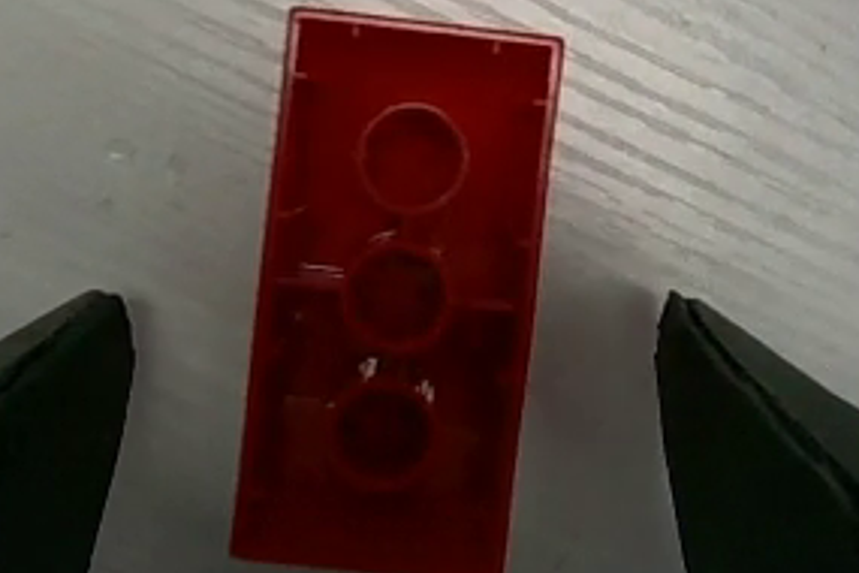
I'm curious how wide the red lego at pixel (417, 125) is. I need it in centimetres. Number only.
3.1
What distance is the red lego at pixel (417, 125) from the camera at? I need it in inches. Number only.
5.3
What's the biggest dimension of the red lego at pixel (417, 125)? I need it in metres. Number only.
0.062
